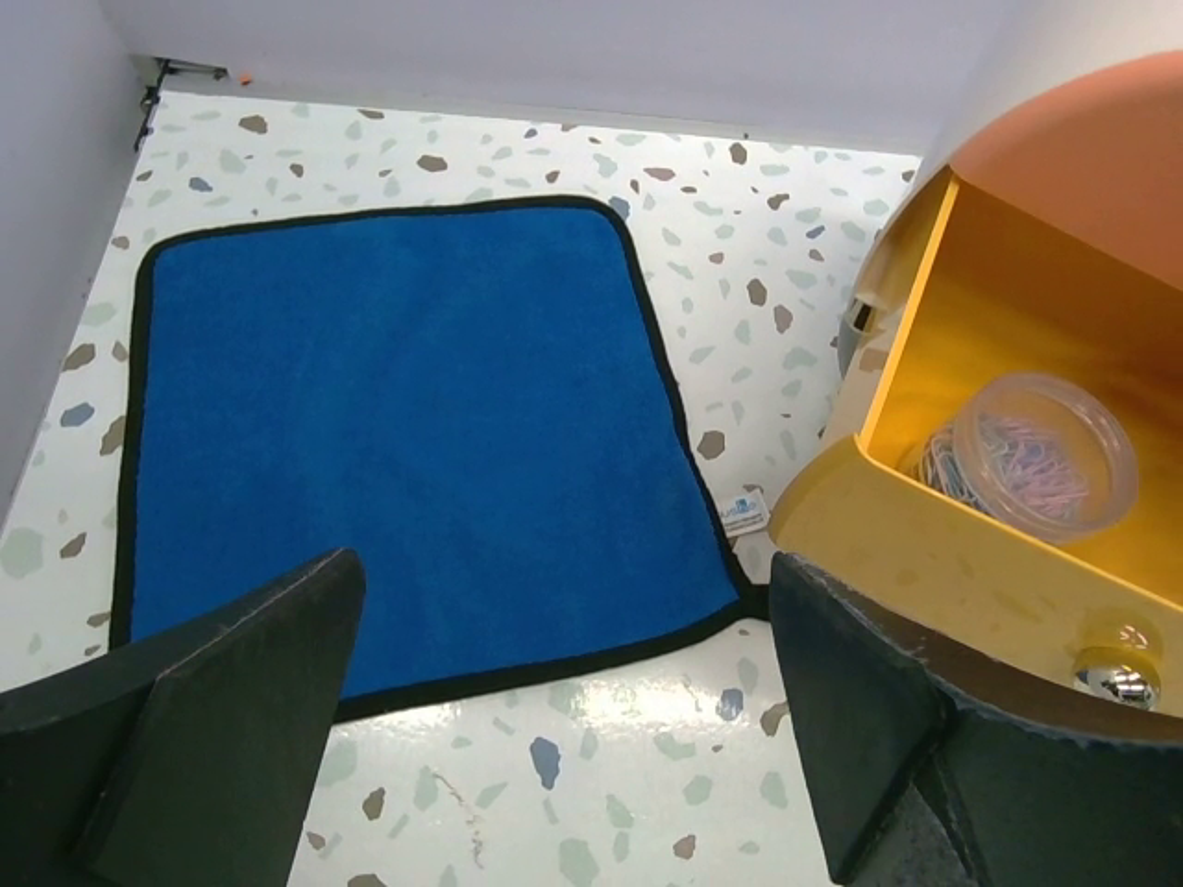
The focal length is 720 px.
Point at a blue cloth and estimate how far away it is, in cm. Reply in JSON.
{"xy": [426, 392], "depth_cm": 38.4}
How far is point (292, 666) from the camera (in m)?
0.11
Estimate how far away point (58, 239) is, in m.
0.39
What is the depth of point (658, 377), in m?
0.40
